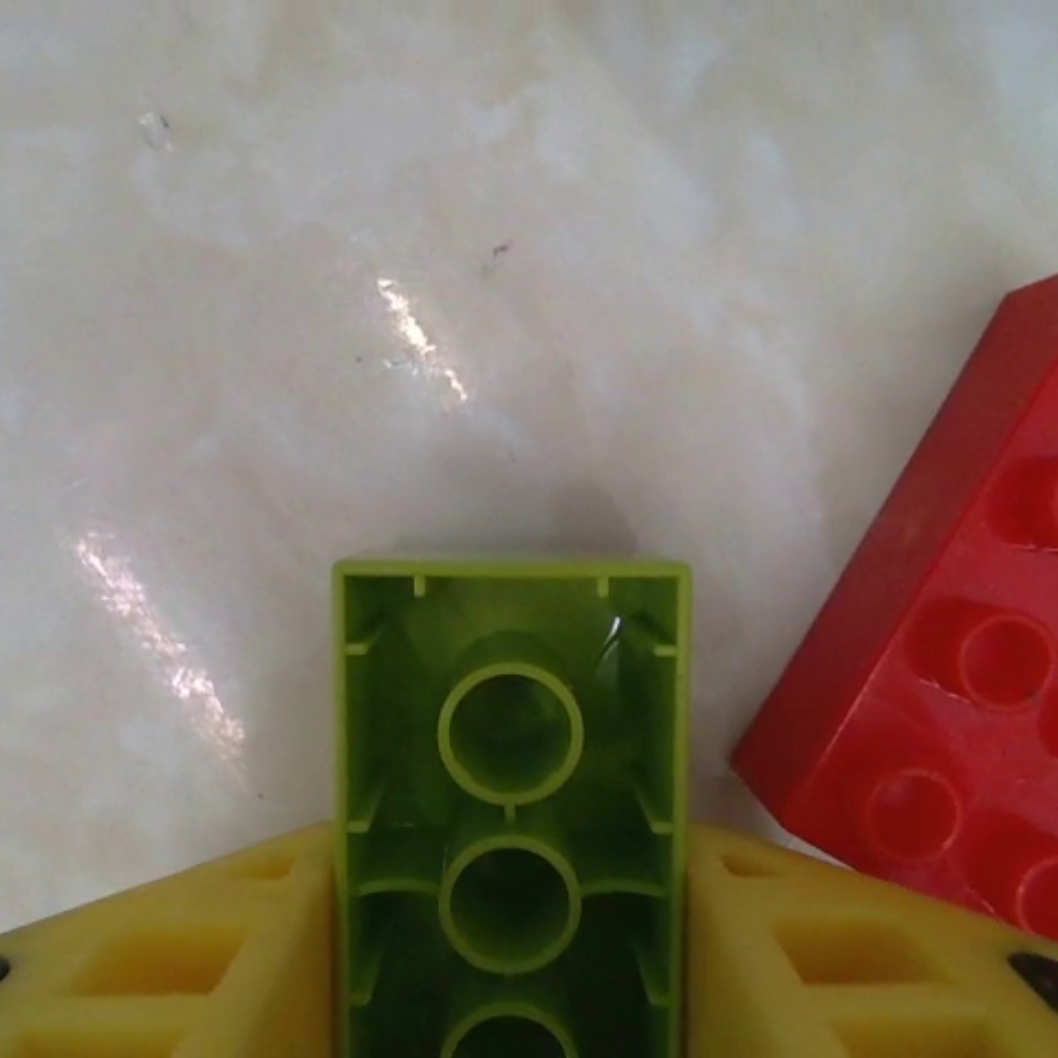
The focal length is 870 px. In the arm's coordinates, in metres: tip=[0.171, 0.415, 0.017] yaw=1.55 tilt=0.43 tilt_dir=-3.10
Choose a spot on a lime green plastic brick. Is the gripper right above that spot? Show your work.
Lime green plastic brick: pixel (461, 726)
Going straight down, the gripper lands at: (508, 865)
Gap right in the image ≈ -0.004 m
Gap up in the image ≈ 0.017 m
Image right, in the arm's axes = (cos(yaw), sin(yaw)) = (cos(1.55), sin(1.55)) = (0.021, 1.000)
Image up, in the arm's axes = (-sin(yaw), cos(yaw)) = (-1.000, 0.021)
Move = gap right × image right + gap up × image up = -0.004 × (0.021, 1.000) + 0.017 × (-1.000, 0.021) = (-0.017, -0.004) m
New position = tip + move = (0.171, 0.415) + (-0.017, -0.004) = (0.154, 0.411) m
Length of the move = √((-0.017)² + (-0.004)²) = 0.017 m
Lined up (within 0.02 m)? 0.017 < 0.02, so yes
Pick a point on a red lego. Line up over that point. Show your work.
Red lego: pixel (979, 726)
Going straight down, the gripper lands at: (508, 865)
Gap right in the image ≈ 0.046 m
Gap up in the image ≈ 0.017 m
Image right, in the arm's axes = (cos(yaw), sin(yaw)) = (cos(1.55), sin(1.55)) = (0.021, 1.000)
Image up, in the arm's axes = (-sin(yaw), cos(yaw)) = (-1.000, 0.021)
Move = gap right × image right + gap up × image up = 0.046 × (0.021, 1.000) + 0.017 × (-1.000, 0.021) = (-0.016, 0.046) m
New position = tip + move = (0.171, 0.415) + (-0.016, 0.046) = (0.155, 0.461) m
Length of the move = √((-0.016)² + 0.046²) = 0.049 m
Lined up to begin with (within 0.02 m)? 0.049 ≥ 0.02, so no
